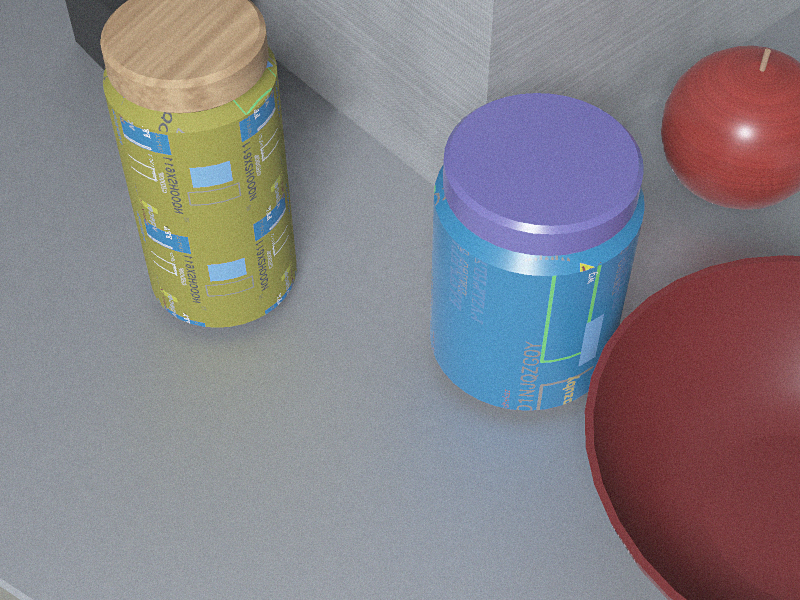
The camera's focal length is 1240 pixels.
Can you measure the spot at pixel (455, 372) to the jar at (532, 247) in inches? It comes to 3.5 in.
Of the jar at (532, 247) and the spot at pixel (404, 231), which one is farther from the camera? It would be the spot at pixel (404, 231).
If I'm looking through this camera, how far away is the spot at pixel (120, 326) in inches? 20.7 in from the camera.
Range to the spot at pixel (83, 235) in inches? 22.0 in, roughly.
